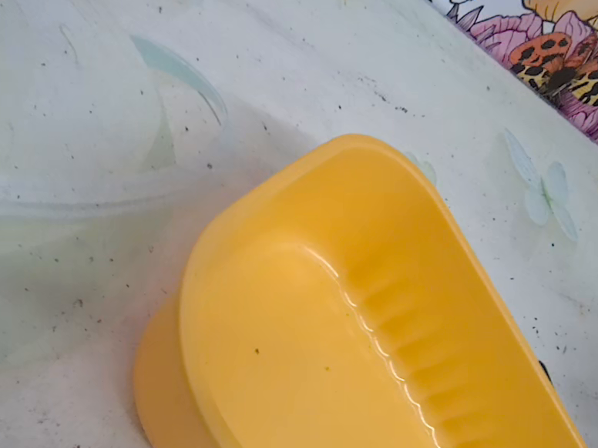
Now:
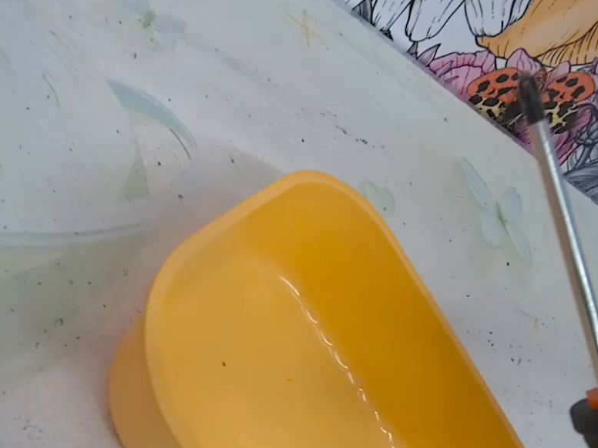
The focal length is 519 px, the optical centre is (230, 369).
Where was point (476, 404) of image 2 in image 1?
[532, 398]
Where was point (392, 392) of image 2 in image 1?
[436, 383]
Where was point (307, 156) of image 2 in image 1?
[344, 125]
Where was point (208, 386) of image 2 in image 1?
[240, 376]
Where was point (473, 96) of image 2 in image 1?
[515, 64]
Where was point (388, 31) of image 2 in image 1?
out of view
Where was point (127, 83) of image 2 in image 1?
[152, 39]
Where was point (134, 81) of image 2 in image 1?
[159, 37]
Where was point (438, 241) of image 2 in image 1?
[481, 219]
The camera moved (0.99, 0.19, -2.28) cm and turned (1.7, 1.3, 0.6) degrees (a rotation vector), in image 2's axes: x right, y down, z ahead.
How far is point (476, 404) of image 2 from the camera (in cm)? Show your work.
In image 1: (532, 398)
Lens distortion: small
Corrected for the turn = (532, 398) rotated by (-1.7, -1.3, -0.6) degrees = (517, 410)
Shift in x = 517 - 476 = 41 px
Pixels from centre = 517 - 230 = 287 px
Depth = (focal length * move right - pixels from centre * move ahead) / shift = (519 * 0.99 - 287 * (-2.28)) / 41 = (513.81 - (-654.36)) / 41 = 1168.17 / 41 = 28.5 cm
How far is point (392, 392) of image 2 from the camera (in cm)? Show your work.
In image 1: (436, 383)
Lens distortion: small
Corrected for the turn = (436, 383) rotated by (-1.7, -1.3, -0.6) degrees = (423, 396)
Shift in x = 423 - 392 = 31 px
Pixels from centre = 423 - 230 = 193 px
Depth = (focal length * move right - pixels from centre * move ahead) / shift = (519 * 0.99 - 193 * (-2.28)) / 31 = (513.81 - (-440.04)) / 31 = 953.85 / 31 = 30.8 cm
